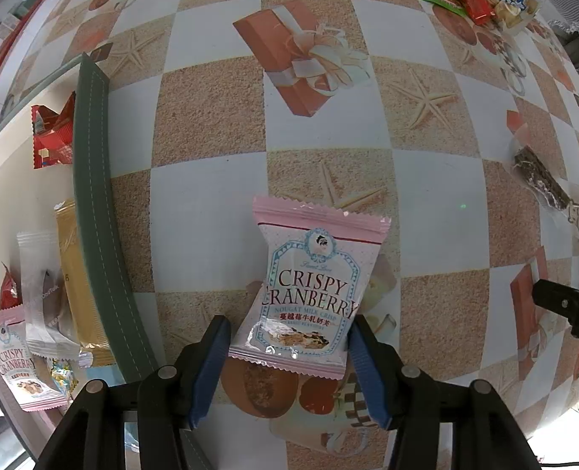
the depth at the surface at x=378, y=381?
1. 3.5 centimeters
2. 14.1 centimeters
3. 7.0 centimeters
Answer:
3
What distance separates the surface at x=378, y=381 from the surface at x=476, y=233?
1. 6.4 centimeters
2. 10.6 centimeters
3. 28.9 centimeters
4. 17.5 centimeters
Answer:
2
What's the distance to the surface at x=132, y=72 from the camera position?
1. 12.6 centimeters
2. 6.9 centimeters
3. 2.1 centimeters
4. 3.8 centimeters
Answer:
1
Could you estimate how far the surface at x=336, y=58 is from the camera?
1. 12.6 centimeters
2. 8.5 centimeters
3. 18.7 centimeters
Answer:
1
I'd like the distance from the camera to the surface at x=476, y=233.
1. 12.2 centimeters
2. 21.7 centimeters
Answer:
1
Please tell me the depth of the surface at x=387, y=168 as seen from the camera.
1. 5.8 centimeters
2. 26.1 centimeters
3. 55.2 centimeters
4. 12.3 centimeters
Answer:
4
